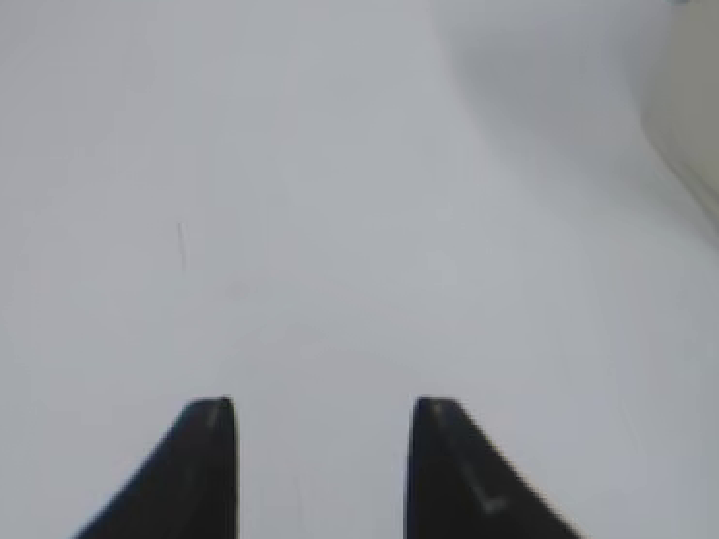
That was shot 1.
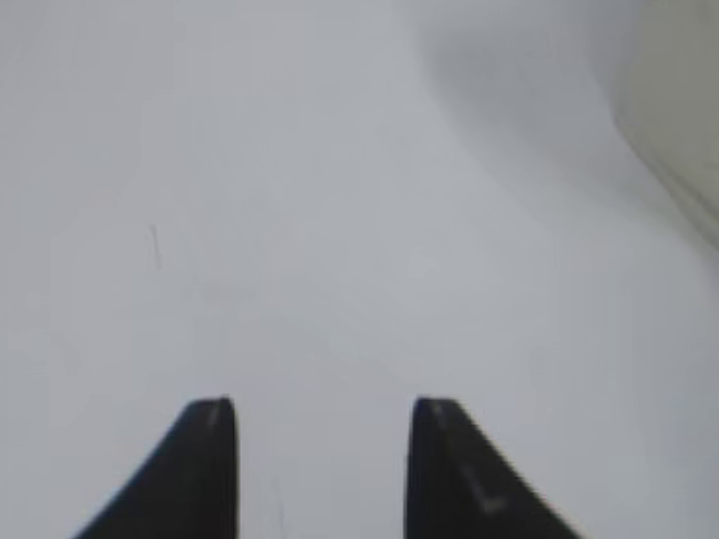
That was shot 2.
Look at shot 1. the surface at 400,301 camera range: 44.0 cm
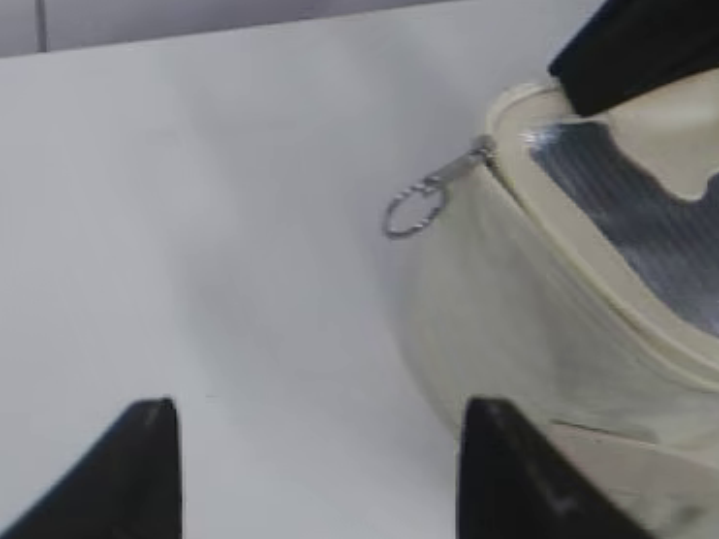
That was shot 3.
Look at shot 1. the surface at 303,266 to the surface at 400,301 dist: 4.9 cm
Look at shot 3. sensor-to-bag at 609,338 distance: 30.2 cm
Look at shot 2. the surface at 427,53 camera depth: 56.0 cm
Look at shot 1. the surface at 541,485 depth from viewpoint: 38.5 cm
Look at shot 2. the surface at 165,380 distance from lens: 40.5 cm
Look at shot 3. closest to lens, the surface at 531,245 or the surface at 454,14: The surface at 531,245
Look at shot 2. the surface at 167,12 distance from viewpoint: 57.5 cm
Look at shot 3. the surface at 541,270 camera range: 31.9 cm
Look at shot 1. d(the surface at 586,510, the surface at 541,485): 1.8 cm
